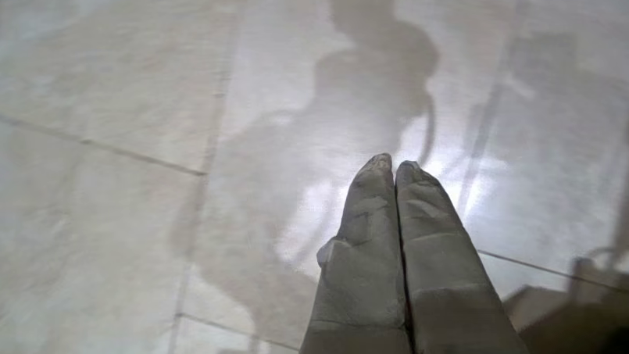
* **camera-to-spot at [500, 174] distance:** 60.7cm.
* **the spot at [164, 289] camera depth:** 70.5cm.
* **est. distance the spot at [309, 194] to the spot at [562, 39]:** 35.4cm.
